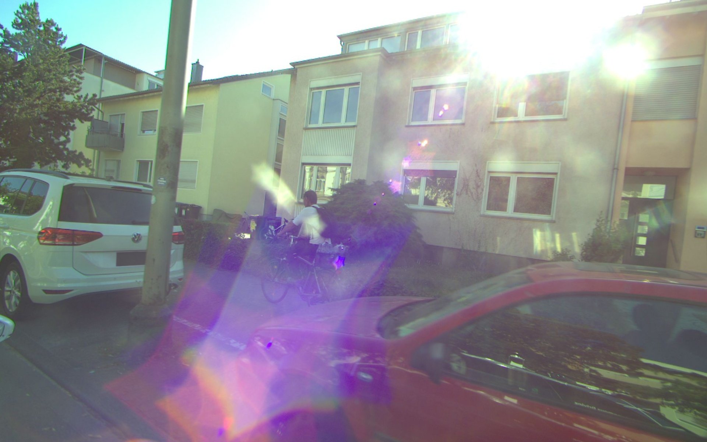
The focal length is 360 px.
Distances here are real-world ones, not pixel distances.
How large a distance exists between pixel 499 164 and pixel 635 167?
3702 millimetres

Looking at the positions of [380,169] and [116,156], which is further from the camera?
[116,156]

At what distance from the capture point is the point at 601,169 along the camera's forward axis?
10.8m

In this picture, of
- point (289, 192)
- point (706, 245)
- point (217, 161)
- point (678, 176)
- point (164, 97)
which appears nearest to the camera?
point (164, 97)

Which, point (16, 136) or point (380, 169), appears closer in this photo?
point (380, 169)

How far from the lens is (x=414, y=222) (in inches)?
487

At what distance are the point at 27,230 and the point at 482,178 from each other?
11916 millimetres

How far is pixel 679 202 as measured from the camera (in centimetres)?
1082

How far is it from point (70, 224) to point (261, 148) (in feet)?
66.1

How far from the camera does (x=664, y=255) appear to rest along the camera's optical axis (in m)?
11.3

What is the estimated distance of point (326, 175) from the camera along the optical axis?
19916 mm

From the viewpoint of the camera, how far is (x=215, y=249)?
8.53m

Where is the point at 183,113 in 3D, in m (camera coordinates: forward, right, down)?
(3.59, -1.69, -1.11)

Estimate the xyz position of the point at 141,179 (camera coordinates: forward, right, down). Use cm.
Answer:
(2414, -1418, -325)

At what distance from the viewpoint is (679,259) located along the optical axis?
396 inches

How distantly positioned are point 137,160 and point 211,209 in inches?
315

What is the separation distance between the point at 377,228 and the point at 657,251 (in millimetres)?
8806

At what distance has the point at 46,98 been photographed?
73.0 feet

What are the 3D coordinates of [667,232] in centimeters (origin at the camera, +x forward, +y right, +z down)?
(1124, 966, 4)

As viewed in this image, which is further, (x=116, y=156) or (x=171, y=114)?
(x=116, y=156)

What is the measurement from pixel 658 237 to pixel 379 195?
881 cm

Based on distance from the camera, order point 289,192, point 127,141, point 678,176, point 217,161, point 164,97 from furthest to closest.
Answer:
point 127,141 > point 217,161 > point 289,192 > point 678,176 > point 164,97

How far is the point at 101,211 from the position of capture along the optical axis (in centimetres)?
415
